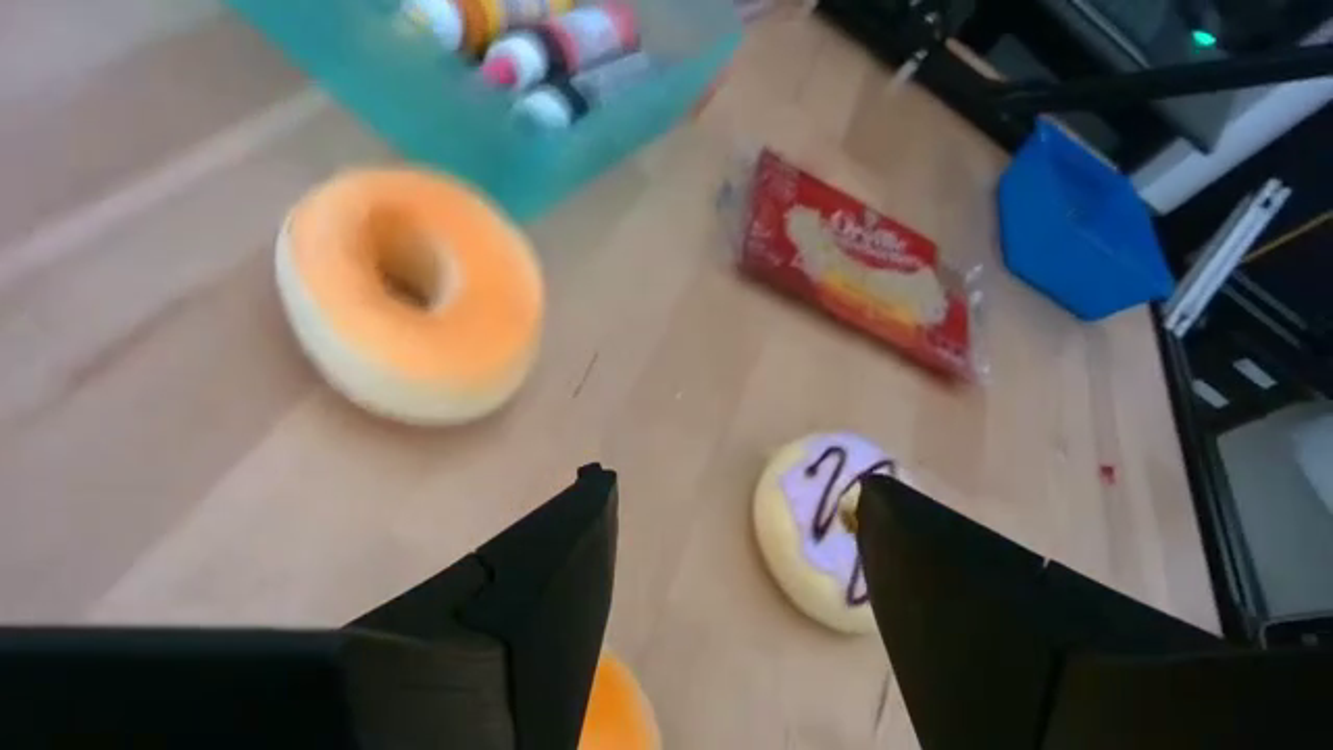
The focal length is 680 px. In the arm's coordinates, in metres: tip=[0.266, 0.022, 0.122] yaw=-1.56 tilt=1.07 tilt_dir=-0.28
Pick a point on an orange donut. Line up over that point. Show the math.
Orange donut: at (615, 707)
Going straight down, the gripper lands at: (503, 681)
Offset right in the picture ≈ 0.026 m
Offset up in the picture ≈ -0.009 m
Picture right, in the arm's axes = (cos(yaw), sin(yaw)) = (cos(-1.56), sin(-1.56)) = (0.011, -1.000)
Picture up, in the arm's axes = (-sin(yaw), cos(yaw)) = (1.000, 0.011)
Move = offset right × picture right + offset up × picture up = 0.026 × (0.011, -1.000) + (-0.009) × (1.000, 0.011) = (-0.009, -0.026) m
Goal = tip + move = (0.266, 0.022) + (-0.009, -0.026) = (0.257, -0.004) m
Distance to move = √((-0.009)² + (-0.026)²) = 0.028 m
Lined up already (within 0.02 m)? 0.028 ≥ 0.02, so no
